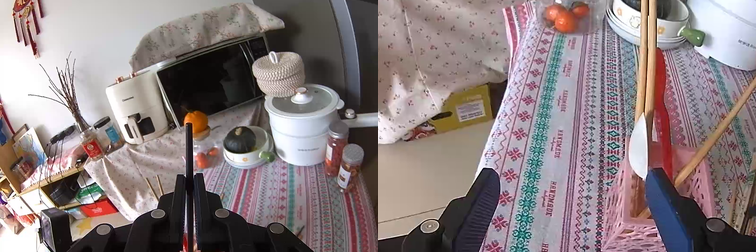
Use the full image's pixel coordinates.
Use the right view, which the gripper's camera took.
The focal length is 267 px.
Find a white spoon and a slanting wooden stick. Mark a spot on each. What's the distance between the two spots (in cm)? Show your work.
White spoon: at (640, 145), depth: about 18.4 cm
Slanting wooden stick: at (726, 124), depth: about 20.5 cm
Difference across the image: about 8.6 cm
Depth difference = 20.5 - 18.4 = 2.1 cm
Straight-line distance = sqrt(difference across the image^2 + depth difference^2) = sqrt(8.6^2 + 2.1^2) = 8.9 cm
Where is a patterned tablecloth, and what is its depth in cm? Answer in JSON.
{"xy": [547, 158], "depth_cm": 30.9}
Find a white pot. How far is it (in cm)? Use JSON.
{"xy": [739, 19], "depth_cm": 41.3}
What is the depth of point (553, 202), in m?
0.27
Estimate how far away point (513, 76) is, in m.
0.41
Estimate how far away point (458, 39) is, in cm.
59.2
